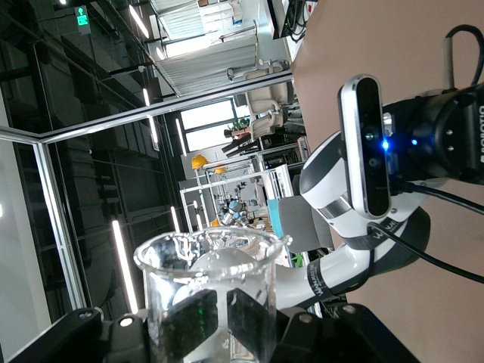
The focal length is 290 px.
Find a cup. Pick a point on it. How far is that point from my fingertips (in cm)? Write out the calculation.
Where the fingertips would meet: at (224, 289), depth ≈ 16.4 cm
Cup: at (210, 277), depth ≈ 8.9 cm
Forward = object depth - fingertip depth = 8.9 - 16.4 = -7.5 cm
Right of the fingertips ≈ 0.1 cm
Down from the fingertips ≈ -3.1 cm
Total distance = sqrt(forward^2 + right^2 + down^2) = sqrt((-7.5)^2 + 0.1^2 + (-3.1)^2) = 8.1 cm
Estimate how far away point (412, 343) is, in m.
0.724
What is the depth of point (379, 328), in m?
0.093
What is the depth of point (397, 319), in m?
0.778
